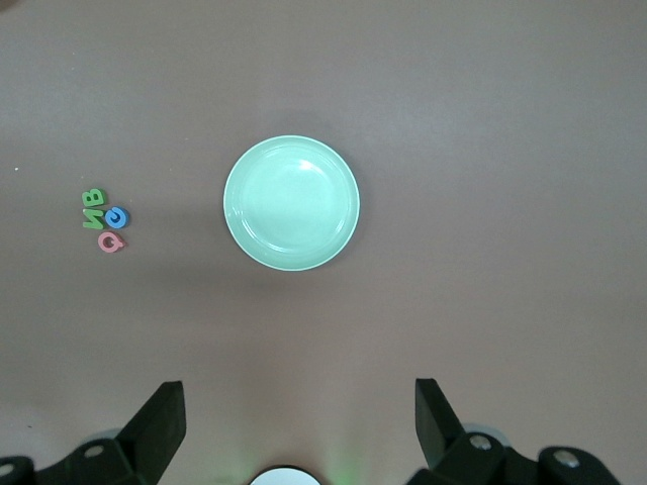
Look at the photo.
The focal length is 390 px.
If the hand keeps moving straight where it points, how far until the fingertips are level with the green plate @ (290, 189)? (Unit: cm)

43.8 centimeters

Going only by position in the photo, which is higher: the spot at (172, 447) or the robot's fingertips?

the robot's fingertips

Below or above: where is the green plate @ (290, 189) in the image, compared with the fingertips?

above

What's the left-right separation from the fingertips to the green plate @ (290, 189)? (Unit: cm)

left 3.8 centimeters

